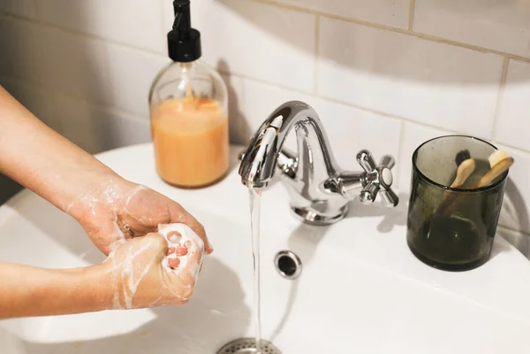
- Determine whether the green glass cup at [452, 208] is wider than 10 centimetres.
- no
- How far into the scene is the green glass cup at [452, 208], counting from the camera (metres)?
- ~0.850 metres
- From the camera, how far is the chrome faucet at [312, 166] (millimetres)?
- ~896 millimetres
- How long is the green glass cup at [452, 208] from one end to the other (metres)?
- ~0.111 metres
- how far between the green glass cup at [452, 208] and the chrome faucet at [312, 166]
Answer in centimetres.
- ~12.6 centimetres
